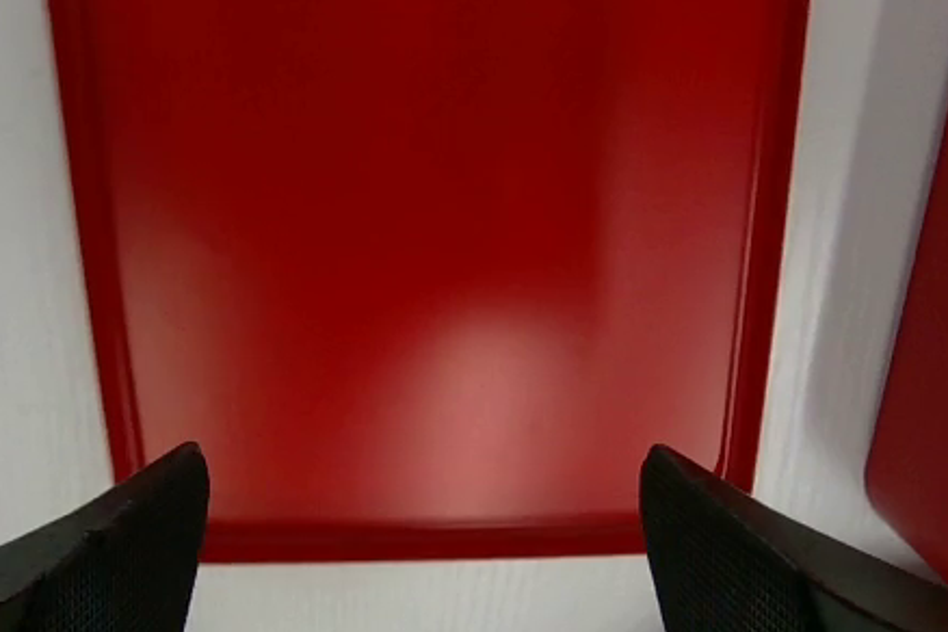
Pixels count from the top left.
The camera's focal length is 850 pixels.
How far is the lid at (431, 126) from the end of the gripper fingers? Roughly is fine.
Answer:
112mm.
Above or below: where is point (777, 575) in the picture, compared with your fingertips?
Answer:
Below.
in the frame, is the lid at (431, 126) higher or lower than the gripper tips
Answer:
Higher.
